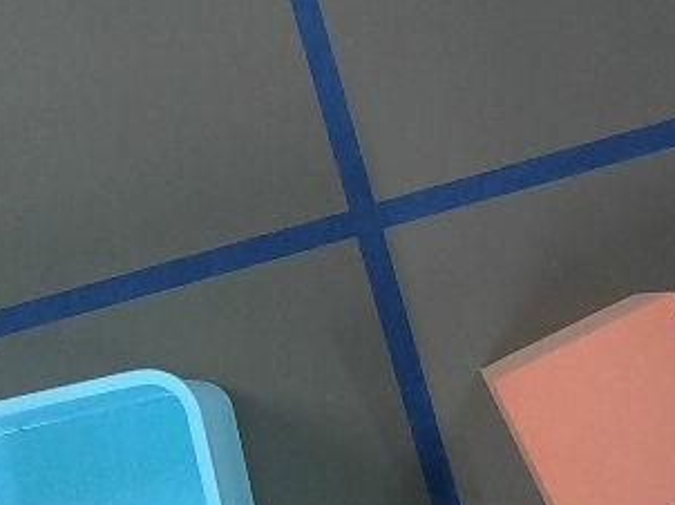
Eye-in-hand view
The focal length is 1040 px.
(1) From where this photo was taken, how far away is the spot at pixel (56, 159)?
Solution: 0.39m
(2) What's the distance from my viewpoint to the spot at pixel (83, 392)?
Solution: 0.28m
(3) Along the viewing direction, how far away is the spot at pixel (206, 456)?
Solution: 0.28m
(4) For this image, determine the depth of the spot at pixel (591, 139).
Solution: 0.38m
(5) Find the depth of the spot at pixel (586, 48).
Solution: 0.38m
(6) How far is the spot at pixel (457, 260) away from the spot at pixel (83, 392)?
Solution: 0.15m
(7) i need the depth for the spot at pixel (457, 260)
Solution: 0.38m
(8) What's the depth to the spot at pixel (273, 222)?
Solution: 0.38m
